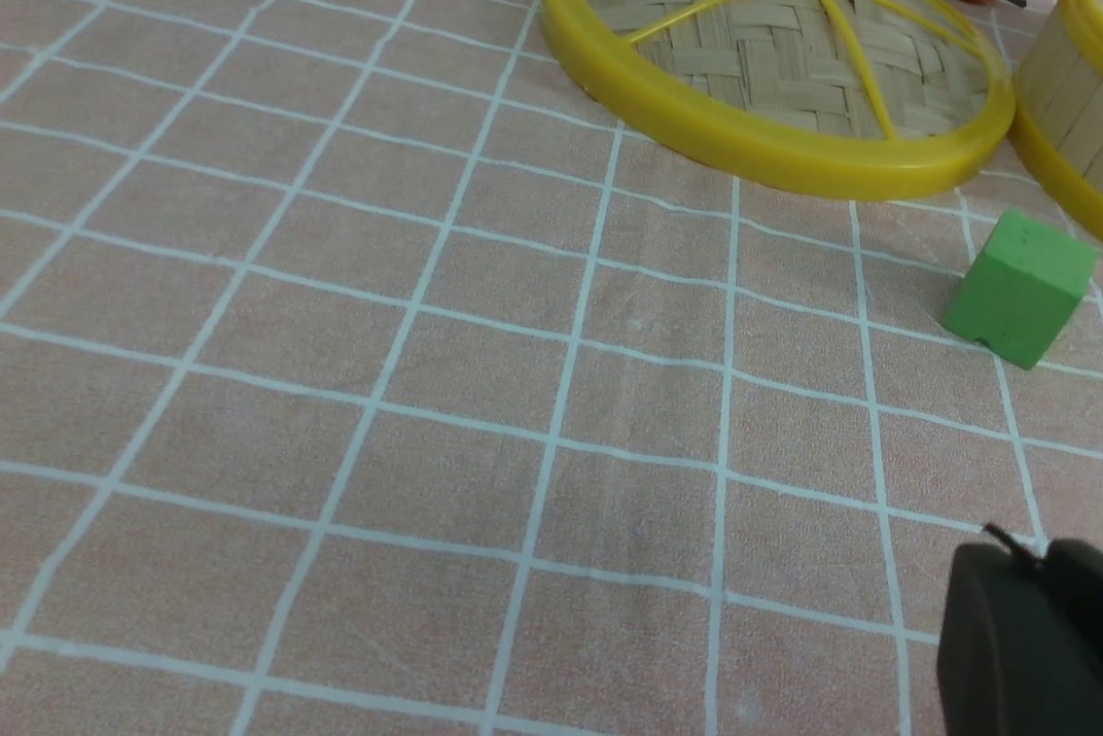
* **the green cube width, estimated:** 3.6 cm
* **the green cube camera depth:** 31.0 cm
